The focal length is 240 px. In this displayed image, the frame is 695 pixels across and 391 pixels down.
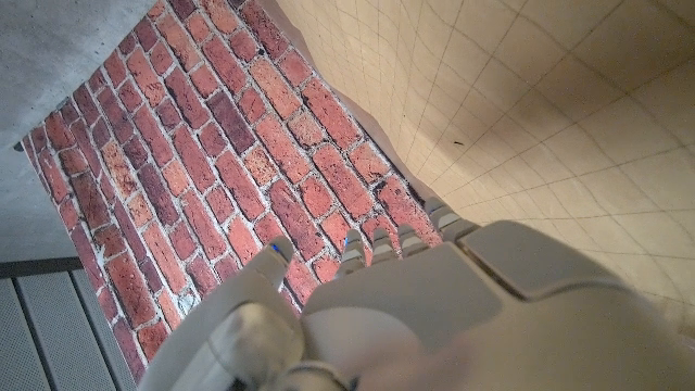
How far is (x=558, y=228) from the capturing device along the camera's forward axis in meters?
0.186

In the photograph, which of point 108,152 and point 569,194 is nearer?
point 569,194

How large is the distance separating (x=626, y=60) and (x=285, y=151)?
55.6 cm

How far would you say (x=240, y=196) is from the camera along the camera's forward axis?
1.953 ft

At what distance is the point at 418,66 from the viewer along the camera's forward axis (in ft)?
0.644

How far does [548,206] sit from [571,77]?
0.337 ft

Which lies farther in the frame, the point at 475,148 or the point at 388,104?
the point at 388,104

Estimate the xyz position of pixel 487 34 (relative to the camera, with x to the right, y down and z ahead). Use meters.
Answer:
(0.077, -0.081, 0.128)

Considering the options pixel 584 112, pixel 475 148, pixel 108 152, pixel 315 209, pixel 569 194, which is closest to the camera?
pixel 584 112

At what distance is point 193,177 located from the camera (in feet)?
2.067

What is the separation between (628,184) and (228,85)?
0.737 meters

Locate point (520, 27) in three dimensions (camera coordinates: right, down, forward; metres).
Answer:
(0.082, -0.074, 0.111)

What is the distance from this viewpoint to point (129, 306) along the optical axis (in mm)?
628

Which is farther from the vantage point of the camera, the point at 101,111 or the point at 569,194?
the point at 101,111

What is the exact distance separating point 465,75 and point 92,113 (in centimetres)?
103.0

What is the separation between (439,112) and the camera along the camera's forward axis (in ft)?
0.714

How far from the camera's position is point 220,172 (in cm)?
61.4

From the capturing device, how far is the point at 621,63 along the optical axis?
0.295 feet

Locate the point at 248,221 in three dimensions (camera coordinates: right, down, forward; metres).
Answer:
(-0.228, 0.043, 0.585)

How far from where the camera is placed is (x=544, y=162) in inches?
6.08

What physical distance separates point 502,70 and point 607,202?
0.090 meters

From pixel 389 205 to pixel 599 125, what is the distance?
0.416 metres

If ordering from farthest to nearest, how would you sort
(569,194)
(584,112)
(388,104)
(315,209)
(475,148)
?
(315,209) → (388,104) → (475,148) → (569,194) → (584,112)
